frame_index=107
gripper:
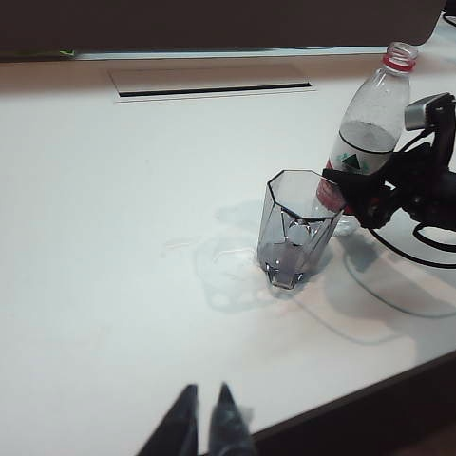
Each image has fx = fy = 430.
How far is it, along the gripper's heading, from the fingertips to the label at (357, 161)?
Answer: 378 mm in the pointing direction.
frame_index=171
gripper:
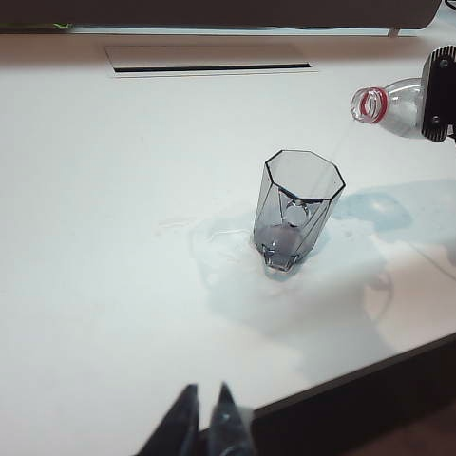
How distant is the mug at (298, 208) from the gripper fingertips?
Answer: I'd put it at 319 mm.
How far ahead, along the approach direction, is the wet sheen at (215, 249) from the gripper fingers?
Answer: 339 mm.
